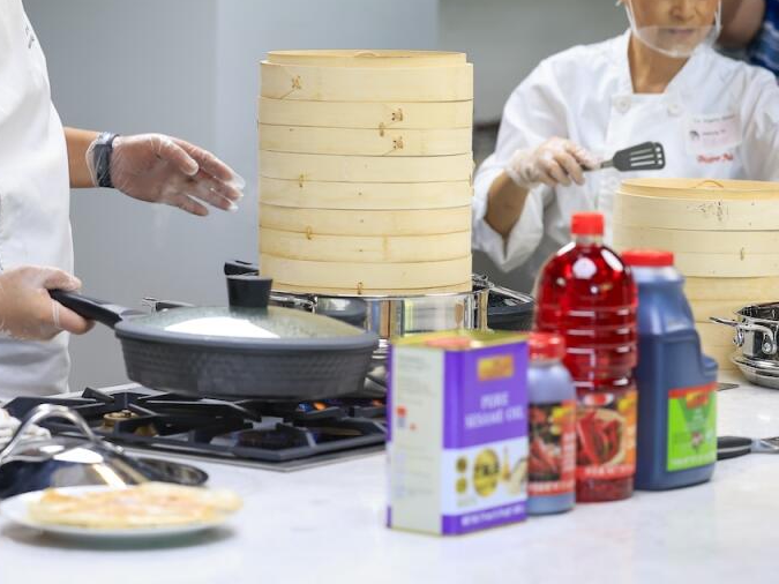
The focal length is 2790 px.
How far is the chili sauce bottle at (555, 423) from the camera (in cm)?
272.3
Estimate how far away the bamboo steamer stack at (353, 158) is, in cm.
330.3
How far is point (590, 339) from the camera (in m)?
2.782
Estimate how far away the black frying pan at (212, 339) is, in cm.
288.6
